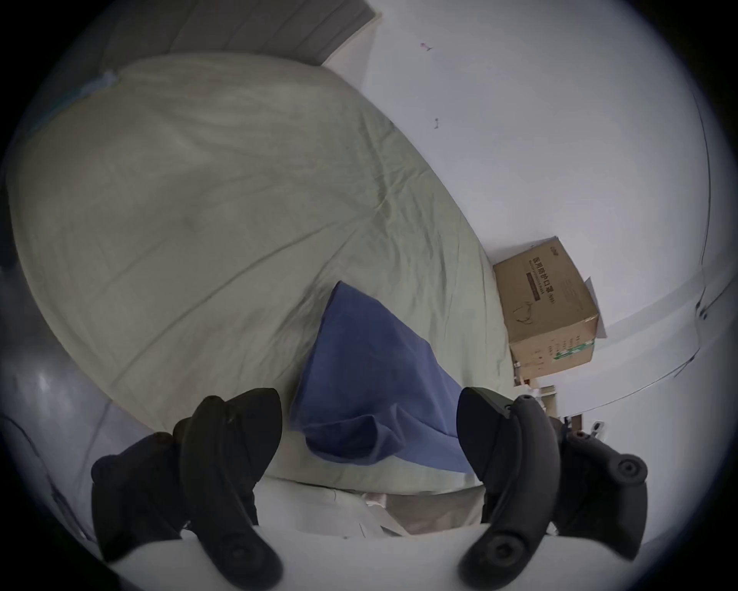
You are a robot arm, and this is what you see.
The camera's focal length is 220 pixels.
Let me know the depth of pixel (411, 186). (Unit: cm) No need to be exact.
The depth is 54 cm.
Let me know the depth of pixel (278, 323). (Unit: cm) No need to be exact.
The depth is 16 cm.
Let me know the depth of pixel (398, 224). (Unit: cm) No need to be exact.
The depth is 39 cm.
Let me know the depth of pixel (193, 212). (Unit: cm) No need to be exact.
The depth is 13 cm.
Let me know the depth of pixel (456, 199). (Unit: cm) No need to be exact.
The depth is 105 cm.
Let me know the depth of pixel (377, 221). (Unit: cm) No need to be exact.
The depth is 33 cm.
